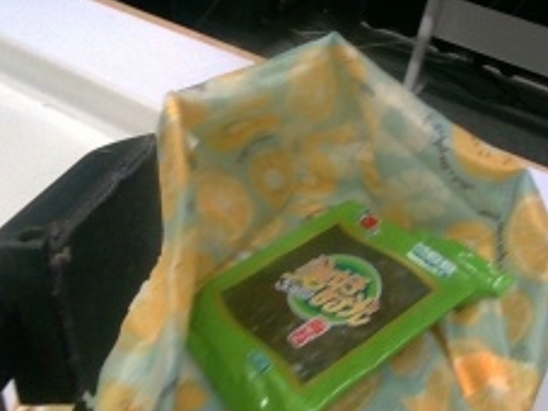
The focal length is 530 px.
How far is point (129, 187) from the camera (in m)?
0.08
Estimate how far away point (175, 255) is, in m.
0.21
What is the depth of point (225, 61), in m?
0.57
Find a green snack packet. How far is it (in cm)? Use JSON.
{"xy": [312, 310], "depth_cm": 27.6}
